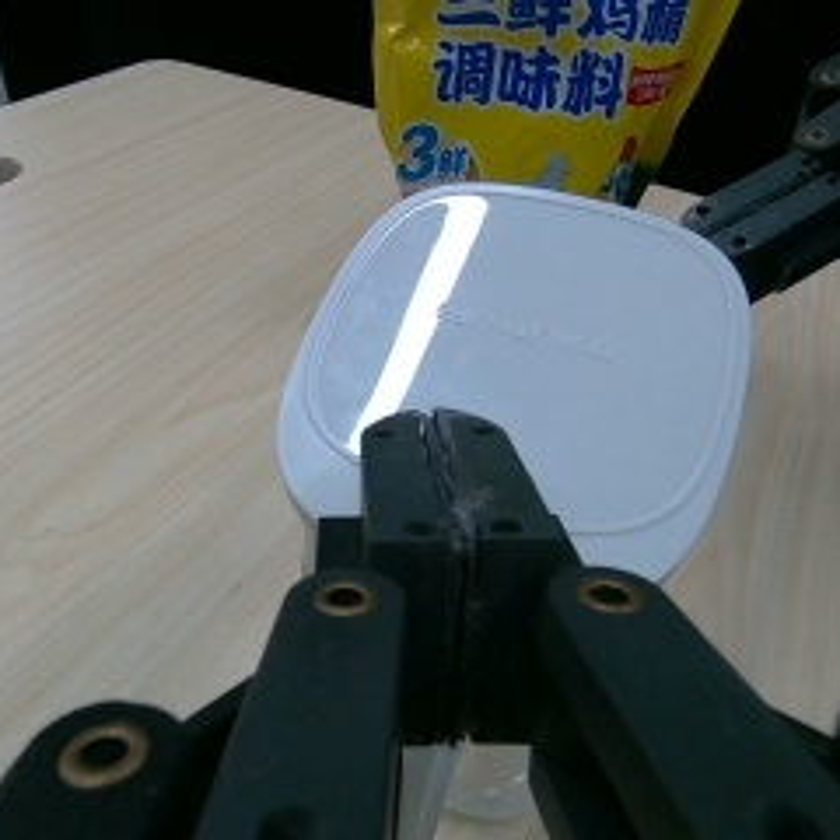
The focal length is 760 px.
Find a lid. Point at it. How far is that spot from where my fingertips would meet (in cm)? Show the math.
Where the fingertips would meet: pixel (432, 470), depth: about 11.4 cm
Lid: pixel (530, 306), depth: about 14.0 cm
Ahead = object depth - fingertip depth = 14.0 - 11.4 = 2.6 cm
Right of the fingertips: about 2.0 cm
Down from the fingertips: about -2.8 cm
Straight-line distance = sqrt(ahead^2 + right^2 + down^2) = sqrt(2.6^2 + 2.0^2 + (-2.8)^2) = 4.3 cm
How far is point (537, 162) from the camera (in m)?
0.280
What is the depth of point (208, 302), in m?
0.364
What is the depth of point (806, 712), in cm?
22.0
